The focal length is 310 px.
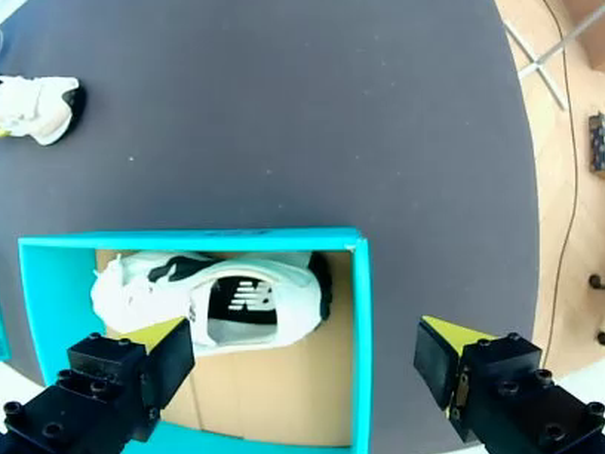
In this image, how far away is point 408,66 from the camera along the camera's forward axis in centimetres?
32.2

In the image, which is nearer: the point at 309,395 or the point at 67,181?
the point at 309,395

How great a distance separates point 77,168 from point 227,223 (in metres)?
0.28

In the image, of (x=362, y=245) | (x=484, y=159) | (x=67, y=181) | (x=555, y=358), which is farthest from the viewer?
(x=555, y=358)

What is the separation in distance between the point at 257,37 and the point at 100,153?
0.28m

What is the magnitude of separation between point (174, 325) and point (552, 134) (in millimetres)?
1436

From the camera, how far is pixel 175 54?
1.182ft

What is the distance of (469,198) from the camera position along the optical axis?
0.32 metres

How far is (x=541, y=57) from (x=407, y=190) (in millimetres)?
1308

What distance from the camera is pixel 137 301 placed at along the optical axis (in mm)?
291

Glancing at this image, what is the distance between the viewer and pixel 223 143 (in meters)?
0.35

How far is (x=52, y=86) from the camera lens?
1.086 feet

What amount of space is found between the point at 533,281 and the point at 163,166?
0.49 metres

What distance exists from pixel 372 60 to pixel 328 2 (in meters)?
0.11

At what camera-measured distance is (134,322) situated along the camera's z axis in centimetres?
29.7

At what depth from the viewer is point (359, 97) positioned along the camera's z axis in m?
0.33

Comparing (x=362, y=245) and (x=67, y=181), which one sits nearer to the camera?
(x=362, y=245)

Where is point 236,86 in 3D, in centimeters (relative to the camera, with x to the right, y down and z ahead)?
(-8.1, -17.0, 35.0)

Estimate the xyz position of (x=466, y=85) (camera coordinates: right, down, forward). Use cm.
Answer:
(19.8, -16.7, 31.3)

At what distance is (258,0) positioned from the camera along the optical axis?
34.2cm

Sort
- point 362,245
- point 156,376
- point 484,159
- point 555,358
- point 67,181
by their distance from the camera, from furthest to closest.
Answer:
point 555,358
point 67,181
point 484,159
point 362,245
point 156,376

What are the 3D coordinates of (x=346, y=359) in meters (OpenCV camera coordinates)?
(0.050, 0.156, 0.343)
